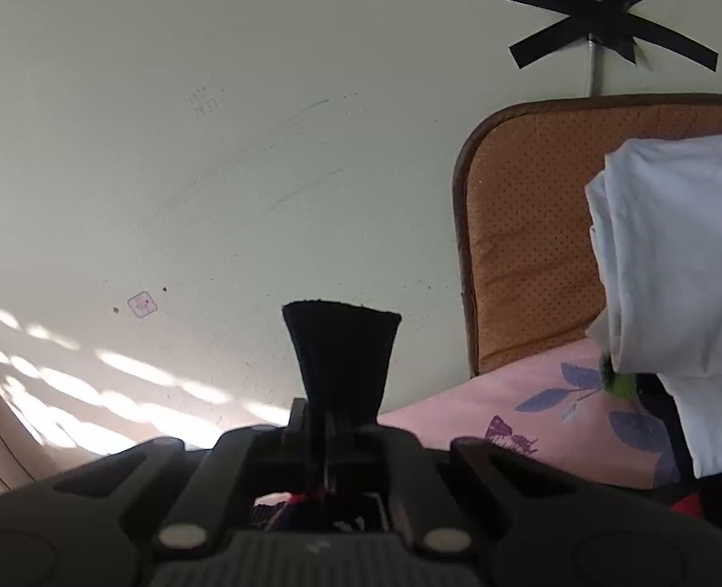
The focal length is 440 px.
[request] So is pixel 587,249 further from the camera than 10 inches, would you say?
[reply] yes
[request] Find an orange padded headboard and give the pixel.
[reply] 522,253
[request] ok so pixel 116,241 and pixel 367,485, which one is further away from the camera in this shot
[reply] pixel 116,241
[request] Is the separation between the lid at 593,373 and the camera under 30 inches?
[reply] I'd need a view that shows the lid, and this one doesn't.
